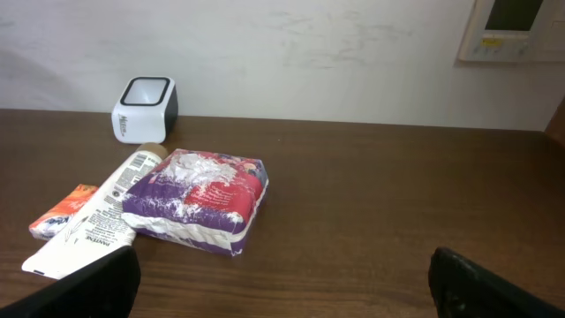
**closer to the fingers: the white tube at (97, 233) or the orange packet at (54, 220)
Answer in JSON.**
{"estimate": "white tube"}

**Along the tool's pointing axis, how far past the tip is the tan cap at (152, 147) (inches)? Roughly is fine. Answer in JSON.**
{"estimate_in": 12}

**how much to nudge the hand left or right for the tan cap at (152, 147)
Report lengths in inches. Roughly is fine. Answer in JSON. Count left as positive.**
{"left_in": 7}

